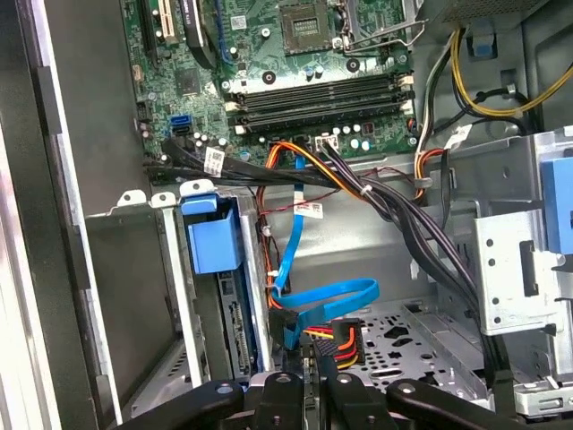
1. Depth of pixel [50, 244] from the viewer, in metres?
0.167 metres or so.
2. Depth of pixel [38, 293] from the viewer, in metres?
Approximately 0.168 metres.
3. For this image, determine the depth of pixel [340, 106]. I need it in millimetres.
Approximately 309 millimetres.
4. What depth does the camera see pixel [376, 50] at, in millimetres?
I'd say 311 millimetres.
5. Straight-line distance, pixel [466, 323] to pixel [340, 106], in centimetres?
Looks like 20.6 centimetres.
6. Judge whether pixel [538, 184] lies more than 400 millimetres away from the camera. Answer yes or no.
no
